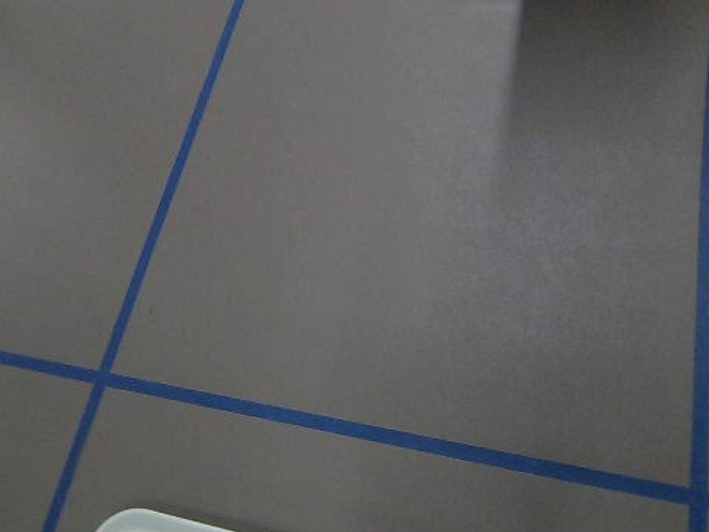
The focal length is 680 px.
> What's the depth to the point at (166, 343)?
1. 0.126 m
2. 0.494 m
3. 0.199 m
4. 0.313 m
2. 0.494 m
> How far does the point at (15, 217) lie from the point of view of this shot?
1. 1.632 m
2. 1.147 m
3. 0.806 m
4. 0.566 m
4. 0.566 m
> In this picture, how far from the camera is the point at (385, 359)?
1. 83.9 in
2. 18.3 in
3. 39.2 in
2. 18.3 in
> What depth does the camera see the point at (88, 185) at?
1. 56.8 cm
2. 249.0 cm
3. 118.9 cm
1. 56.8 cm
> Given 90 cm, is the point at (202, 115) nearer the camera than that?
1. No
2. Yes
2. Yes
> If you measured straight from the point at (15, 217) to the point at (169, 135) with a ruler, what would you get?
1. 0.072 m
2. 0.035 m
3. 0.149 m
3. 0.149 m
